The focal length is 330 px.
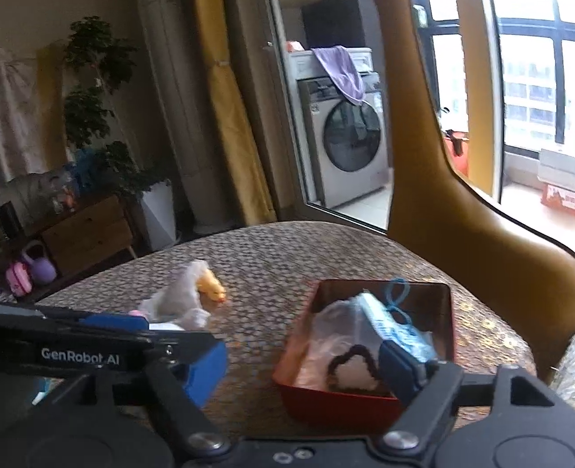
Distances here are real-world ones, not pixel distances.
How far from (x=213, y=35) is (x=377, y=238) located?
4.648 ft

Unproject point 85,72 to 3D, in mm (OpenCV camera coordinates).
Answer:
(-1150, -949, 1470)

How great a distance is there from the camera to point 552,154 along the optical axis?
152.0 cm

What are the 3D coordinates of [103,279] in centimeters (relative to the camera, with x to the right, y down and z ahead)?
(-45.5, 10.0, 72.3)

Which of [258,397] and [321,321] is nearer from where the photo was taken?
[258,397]

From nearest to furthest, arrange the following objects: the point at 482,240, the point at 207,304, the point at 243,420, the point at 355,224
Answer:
1. the point at 243,420
2. the point at 207,304
3. the point at 482,240
4. the point at 355,224

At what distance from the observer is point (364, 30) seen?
1.883 meters

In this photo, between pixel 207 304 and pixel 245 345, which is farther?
pixel 207 304

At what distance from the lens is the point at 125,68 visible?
154.8 cm

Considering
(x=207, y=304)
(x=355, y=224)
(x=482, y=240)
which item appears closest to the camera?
(x=207, y=304)

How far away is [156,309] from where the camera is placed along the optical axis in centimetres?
52.7

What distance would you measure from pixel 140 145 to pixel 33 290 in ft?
3.495

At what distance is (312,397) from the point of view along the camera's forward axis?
28.8 cm

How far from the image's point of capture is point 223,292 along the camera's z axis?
0.547 m

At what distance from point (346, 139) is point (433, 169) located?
4.129ft

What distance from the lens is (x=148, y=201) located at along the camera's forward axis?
5.738 ft

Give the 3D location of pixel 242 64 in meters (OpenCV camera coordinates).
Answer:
(-0.240, -0.887, 1.558)

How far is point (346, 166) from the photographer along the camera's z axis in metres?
2.012

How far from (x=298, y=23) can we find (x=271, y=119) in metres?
1.120

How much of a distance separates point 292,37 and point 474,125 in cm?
183.3

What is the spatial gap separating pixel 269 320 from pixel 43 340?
1.290 ft

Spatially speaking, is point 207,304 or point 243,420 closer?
point 243,420

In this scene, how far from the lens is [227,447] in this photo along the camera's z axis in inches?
2.01
